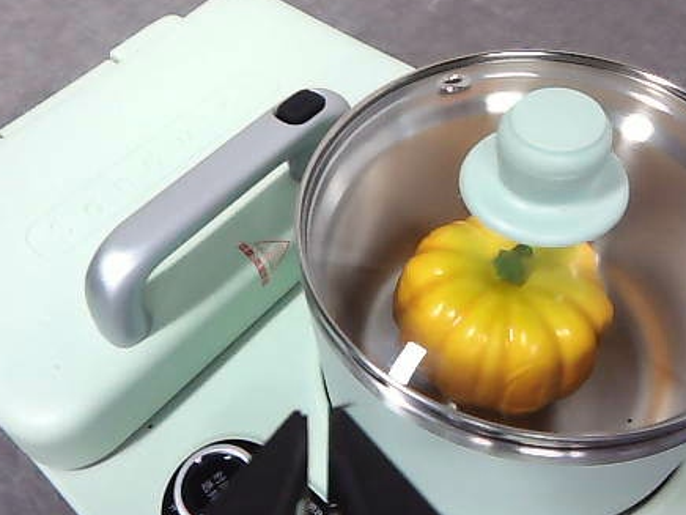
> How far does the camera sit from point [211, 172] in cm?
By my estimate, point [211, 172] is 28.2 cm from the camera.
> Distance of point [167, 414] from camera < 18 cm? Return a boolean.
false
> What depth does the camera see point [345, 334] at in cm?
The depth of point [345, 334] is 21.0 cm.
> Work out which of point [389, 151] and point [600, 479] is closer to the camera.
Point [389, 151] and point [600, 479] differ in depth, and the closer of them is point [600, 479].
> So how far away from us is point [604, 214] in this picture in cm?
By my estimate, point [604, 214] is 21.0 cm from the camera.
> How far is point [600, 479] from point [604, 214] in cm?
The distance of point [600, 479] from point [604, 214] is about 7.8 cm.
